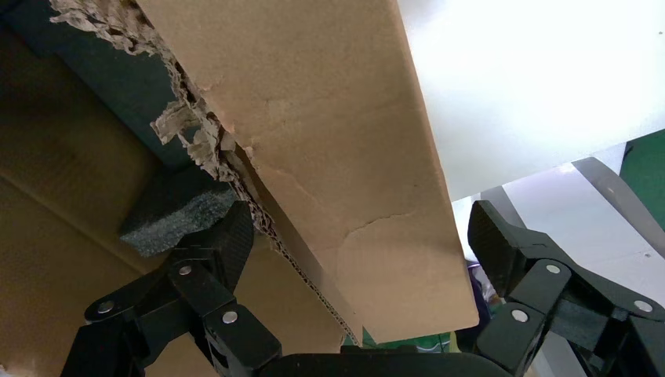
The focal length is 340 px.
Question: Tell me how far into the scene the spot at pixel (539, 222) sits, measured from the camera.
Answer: 797 mm

